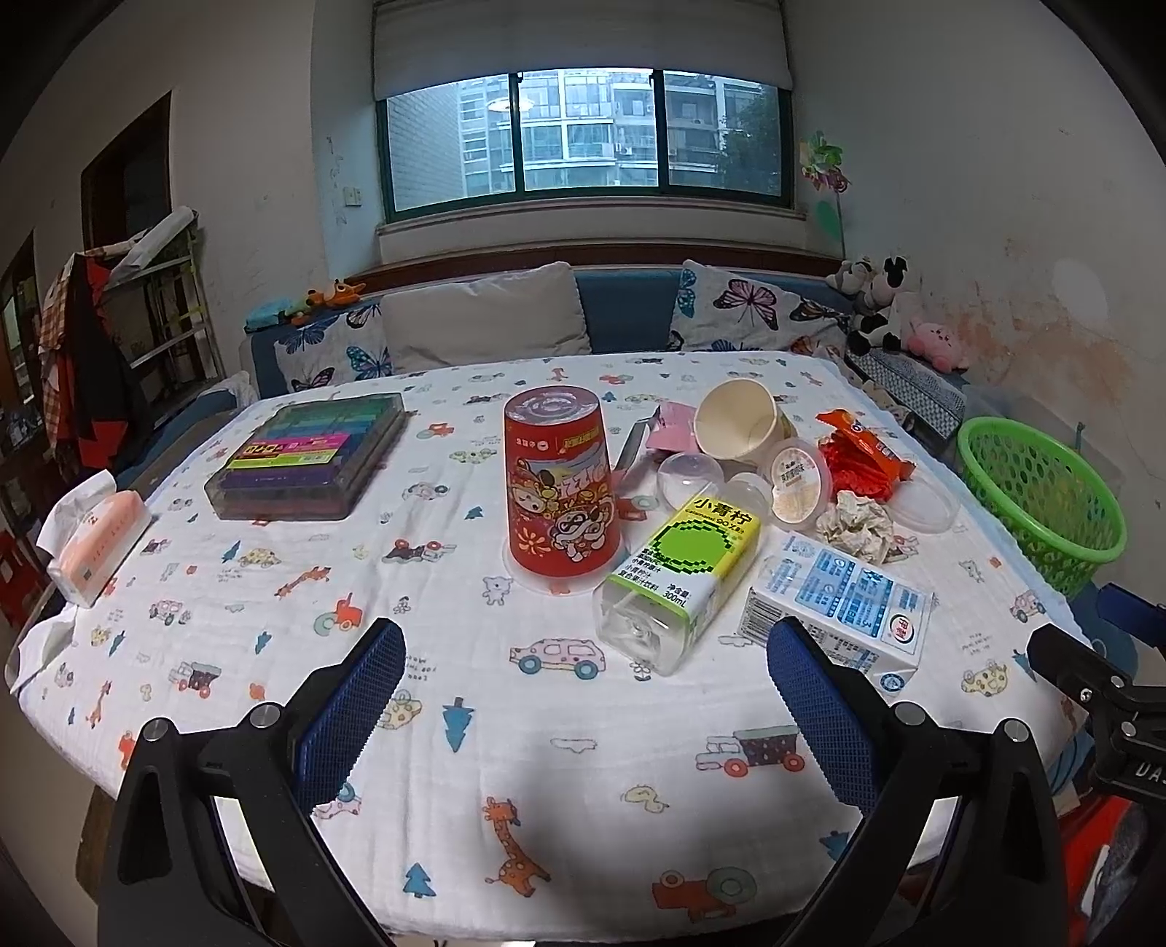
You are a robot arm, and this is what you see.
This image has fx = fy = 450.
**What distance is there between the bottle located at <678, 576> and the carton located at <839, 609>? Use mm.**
~91mm

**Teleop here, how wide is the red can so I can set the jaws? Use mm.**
~66mm

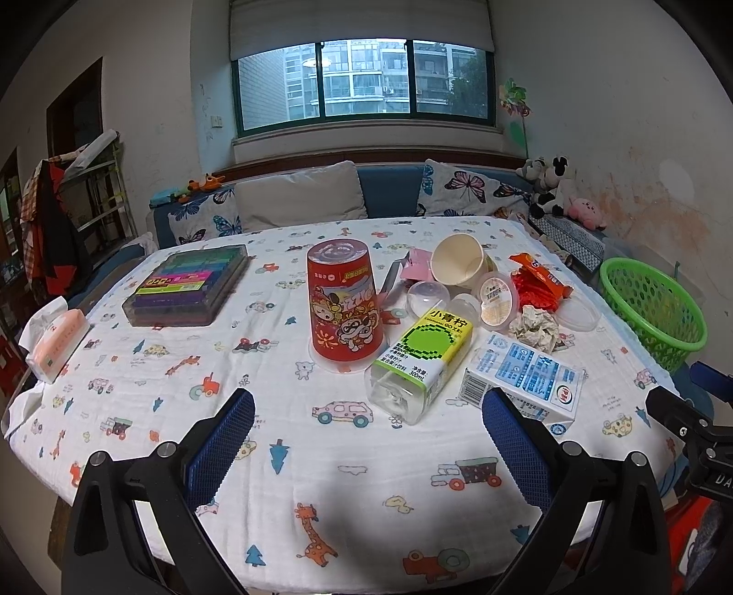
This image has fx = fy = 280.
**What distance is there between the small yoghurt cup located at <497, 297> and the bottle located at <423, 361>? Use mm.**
~144mm

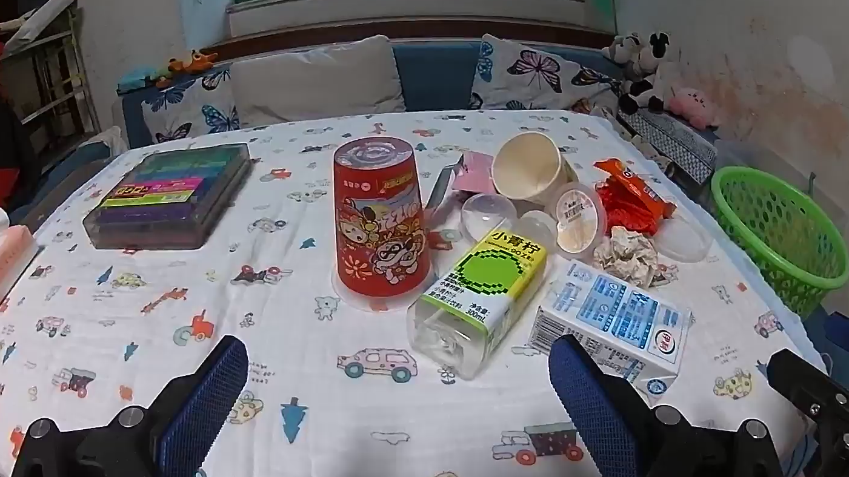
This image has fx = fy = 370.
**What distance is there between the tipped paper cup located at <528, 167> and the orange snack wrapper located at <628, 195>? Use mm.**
~106mm

